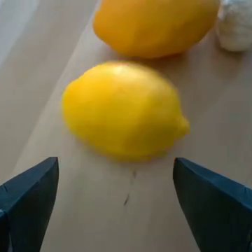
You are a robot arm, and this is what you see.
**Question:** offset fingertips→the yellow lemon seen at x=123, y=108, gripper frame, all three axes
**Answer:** Right 0.3 centimetres / up 2.6 centimetres / forward 1.3 centimetres

